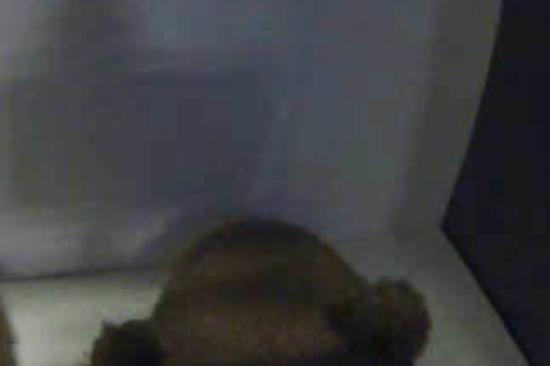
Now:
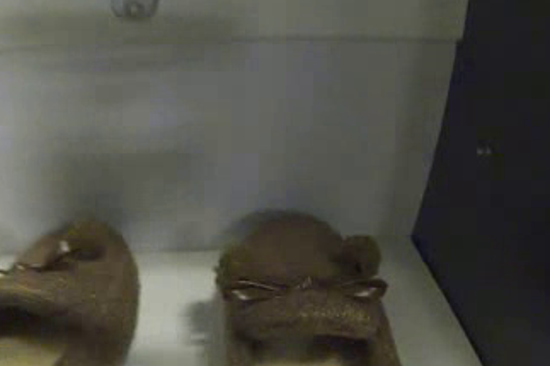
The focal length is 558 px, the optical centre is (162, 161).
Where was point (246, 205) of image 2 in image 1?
[190, 197]
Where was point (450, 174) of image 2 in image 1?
[511, 134]
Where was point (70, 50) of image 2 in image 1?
out of view
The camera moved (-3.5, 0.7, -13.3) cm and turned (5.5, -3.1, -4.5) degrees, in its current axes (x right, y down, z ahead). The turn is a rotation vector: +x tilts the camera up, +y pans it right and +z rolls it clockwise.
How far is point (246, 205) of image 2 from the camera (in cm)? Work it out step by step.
Same point in image 1: (190, 197)
Lens distortion: too large to triangulate
Depth ≈ 33.6 cm
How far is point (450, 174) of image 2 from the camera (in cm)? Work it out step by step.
Same point in image 1: (511, 134)
Lens distortion: too large to triangulate
Depth ≈ 30.0 cm
